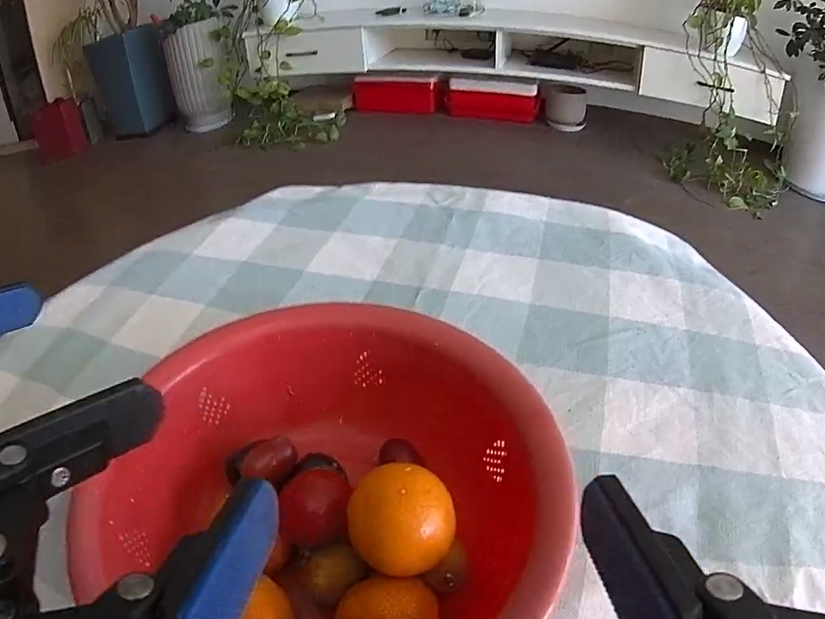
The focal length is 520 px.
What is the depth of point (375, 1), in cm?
179.7
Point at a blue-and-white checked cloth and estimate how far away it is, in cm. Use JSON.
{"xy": [671, 386], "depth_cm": 27.7}
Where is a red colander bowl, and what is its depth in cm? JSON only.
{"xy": [338, 377], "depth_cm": 25.4}
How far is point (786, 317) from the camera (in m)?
1.05
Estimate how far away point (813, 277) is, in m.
1.16
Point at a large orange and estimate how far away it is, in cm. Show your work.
Position in the image: (399, 515)
Edge pixels: (348, 526), (454, 513)
Span in the image = sqrt((454 - 348)^2 + (526 - 513)^2) = 107 px
Physical span ≈ 3.7 cm
Depth = focal length * physical span / span in the image = 520 * 3.7 / 107 = 18.0 cm
